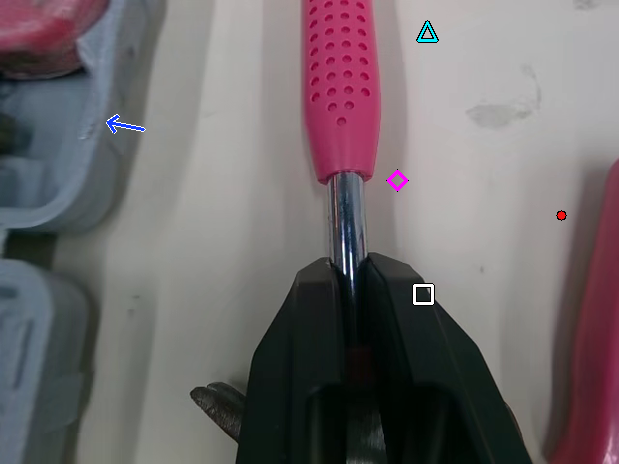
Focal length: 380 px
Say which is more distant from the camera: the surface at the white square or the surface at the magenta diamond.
surface at the magenta diamond
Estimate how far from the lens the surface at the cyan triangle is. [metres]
0.120
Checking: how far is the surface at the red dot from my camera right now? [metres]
0.101
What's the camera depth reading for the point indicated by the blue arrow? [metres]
0.105
